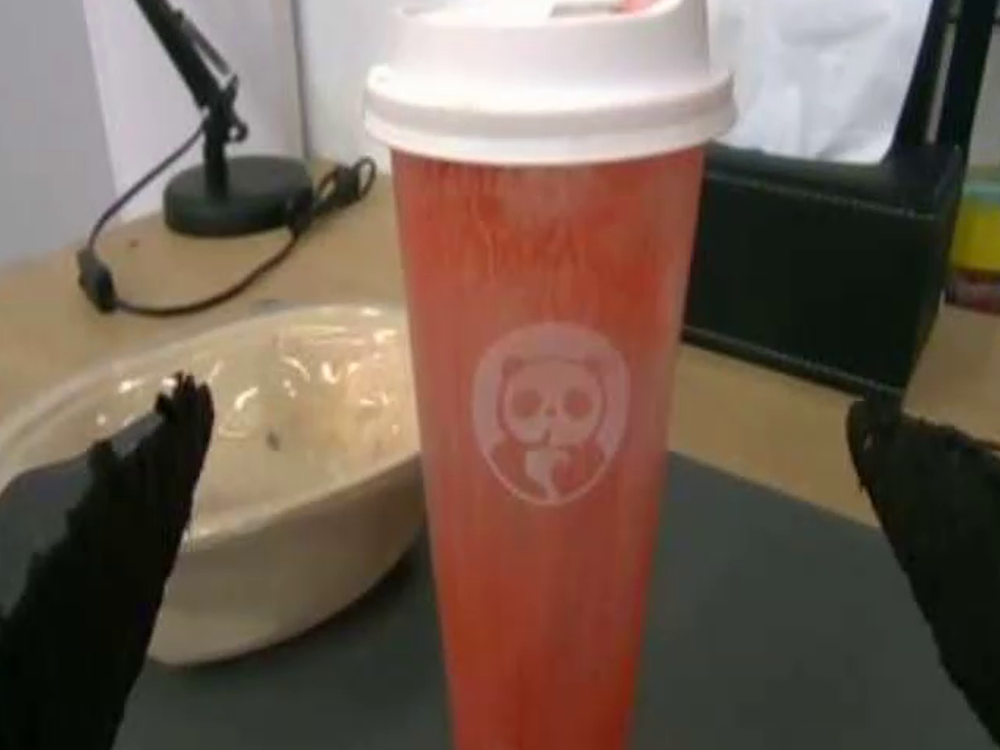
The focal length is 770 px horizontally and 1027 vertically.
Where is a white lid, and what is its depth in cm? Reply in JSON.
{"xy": [492, 80], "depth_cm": 16.1}
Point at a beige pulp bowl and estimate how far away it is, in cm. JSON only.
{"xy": [308, 494], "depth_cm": 25.5}
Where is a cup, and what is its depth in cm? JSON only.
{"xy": [544, 136], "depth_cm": 15.3}
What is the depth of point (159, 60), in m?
1.002
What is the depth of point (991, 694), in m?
0.094
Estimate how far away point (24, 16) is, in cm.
99.3
